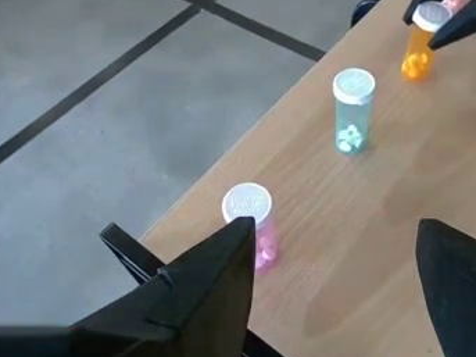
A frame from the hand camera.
To slide the pink bottle at [247, 200] toward the white cap at [354, 81], which way should I push it, left or right, from the camera's view?
(A) left (B) right
Answer:
B
From the camera's view, which side of the white cap at [354, 81] should you push, right or left, to slide it toward the small orange white-capped medicine bottle at [432, 14]?
(A) left (B) right
Answer:
A
In a 180-degree rotated copy of this photo, is the gripper to the left of the small orange white-capped medicine bottle at [432, 14]?
(A) no (B) yes
Answer:
A
